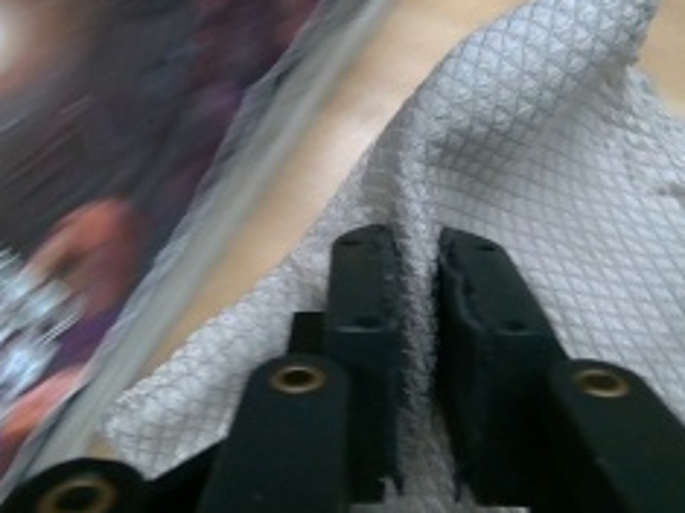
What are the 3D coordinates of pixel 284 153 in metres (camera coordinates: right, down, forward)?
(-0.011, -0.020, 0.125)

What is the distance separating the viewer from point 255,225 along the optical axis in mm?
121

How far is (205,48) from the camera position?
13.1 centimetres

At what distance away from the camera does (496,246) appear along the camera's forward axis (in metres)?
0.089

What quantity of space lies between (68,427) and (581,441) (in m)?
0.089

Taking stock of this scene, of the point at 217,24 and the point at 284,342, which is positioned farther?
the point at 217,24

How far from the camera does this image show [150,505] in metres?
0.056

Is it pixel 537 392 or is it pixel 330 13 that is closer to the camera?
pixel 537 392

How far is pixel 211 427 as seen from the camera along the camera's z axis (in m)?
0.094

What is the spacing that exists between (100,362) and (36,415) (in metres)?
0.014

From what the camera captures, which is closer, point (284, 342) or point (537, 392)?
point (537, 392)

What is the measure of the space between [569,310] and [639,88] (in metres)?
0.044

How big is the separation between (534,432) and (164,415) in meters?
0.054

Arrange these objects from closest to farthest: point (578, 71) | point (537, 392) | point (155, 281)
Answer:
point (537, 392), point (578, 71), point (155, 281)

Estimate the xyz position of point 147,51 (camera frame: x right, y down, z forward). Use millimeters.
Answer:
(-40, -42, 131)

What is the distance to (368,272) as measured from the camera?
0.277 ft

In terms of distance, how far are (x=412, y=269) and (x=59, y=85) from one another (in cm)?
8.6

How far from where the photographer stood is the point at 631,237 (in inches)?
4.00

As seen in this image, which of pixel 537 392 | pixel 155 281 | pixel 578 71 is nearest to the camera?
pixel 537 392

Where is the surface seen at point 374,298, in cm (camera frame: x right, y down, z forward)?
(0.4, 0.5, 7.8)

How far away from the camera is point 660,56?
0.130 meters

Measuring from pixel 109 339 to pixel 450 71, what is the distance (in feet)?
0.245

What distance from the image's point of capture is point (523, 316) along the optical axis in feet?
0.237
